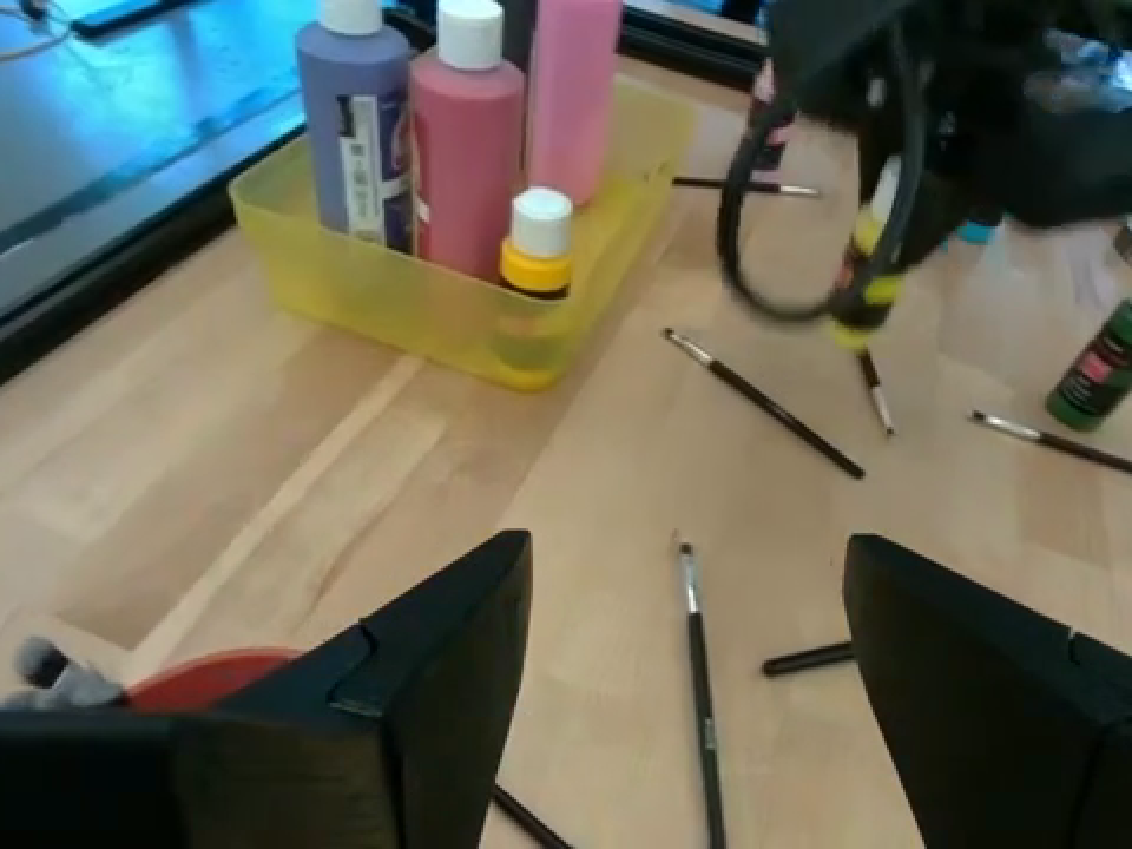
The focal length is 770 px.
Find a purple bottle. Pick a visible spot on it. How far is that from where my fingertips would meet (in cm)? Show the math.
Where the fingertips would meet: at (686, 565), depth ≈ 11.0 cm
Purple bottle: at (354, 50), depth ≈ 33.2 cm
Ahead = object depth - fingertip depth = 33.2 - 11.0 = 22.2 cm
Right of the fingertips ≈ -12.4 cm
Down from the fingertips ≈ -18.6 cm
Total distance = sqrt(ahead^2 + right^2 + down^2) = sqrt(22.2^2 + (-12.4)^2 + (-18.6)^2) = 31.5 cm
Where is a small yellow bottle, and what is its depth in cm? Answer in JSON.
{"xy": [538, 246], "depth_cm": 34.4}
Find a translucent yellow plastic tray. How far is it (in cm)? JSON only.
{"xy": [505, 338], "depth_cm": 37.1}
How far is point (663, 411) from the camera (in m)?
0.407
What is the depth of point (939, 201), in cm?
33.4
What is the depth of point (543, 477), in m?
0.364
